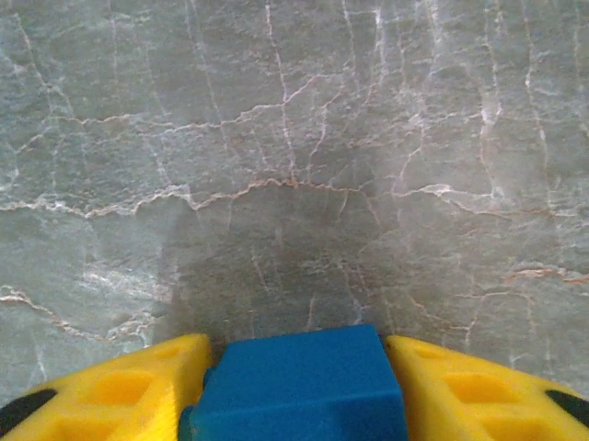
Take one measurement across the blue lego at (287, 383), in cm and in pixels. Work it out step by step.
Real span ≈ 3.8 cm
Edges: (206, 383), (397, 383)
Span in the image = 397 - 206 = 191 px
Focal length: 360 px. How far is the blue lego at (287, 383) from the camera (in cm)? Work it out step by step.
Distance = focal length · real span / span in the image = 360 · 3.8 / 191 = 7.2 cm
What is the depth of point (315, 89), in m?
0.09
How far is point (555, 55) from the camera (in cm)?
8.6
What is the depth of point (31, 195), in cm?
9.4
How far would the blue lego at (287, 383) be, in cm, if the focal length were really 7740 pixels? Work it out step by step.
Distance = focal length · real span / span in the image = 7740 · 3.8 / 191 = 154.0 cm
